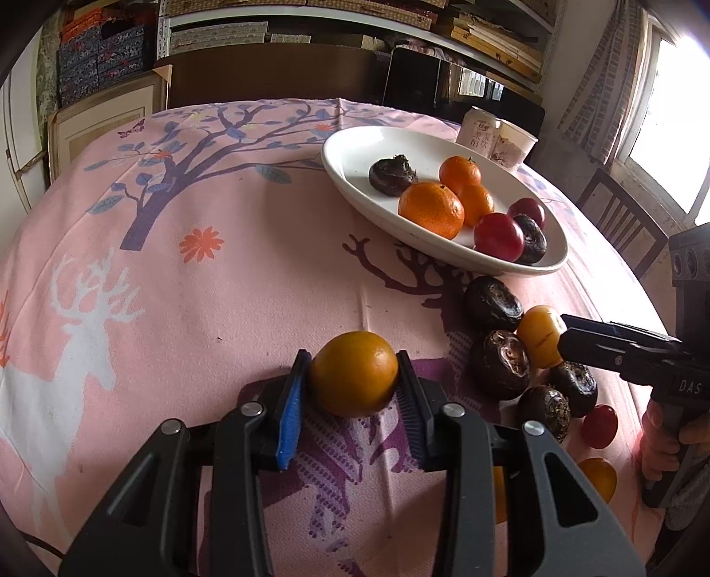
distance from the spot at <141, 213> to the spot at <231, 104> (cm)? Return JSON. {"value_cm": 35.4}
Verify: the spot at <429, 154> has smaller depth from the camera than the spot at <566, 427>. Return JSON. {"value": false}
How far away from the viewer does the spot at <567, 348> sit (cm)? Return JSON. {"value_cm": 11.5}
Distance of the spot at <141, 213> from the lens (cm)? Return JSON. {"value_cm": 17.1}
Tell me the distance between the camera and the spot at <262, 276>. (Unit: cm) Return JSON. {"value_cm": 15.5}
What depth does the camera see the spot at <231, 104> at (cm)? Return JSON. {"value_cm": 38.1}
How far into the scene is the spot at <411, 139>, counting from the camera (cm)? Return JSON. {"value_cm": 30.4}
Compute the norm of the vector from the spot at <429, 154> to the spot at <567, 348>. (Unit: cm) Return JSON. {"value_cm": 28.5}
